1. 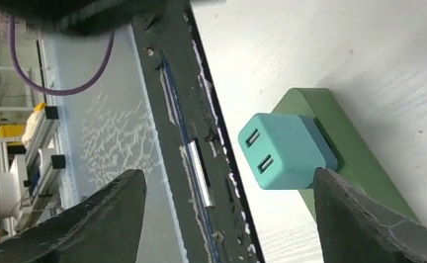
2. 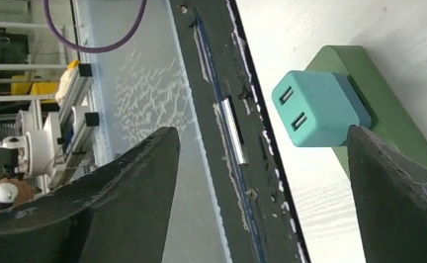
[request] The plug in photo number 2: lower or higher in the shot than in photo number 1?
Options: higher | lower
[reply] higher
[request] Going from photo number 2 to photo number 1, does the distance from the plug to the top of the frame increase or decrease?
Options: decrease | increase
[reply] increase
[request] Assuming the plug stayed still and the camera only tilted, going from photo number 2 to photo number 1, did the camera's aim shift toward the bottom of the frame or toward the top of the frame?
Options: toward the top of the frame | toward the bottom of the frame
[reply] toward the top of the frame
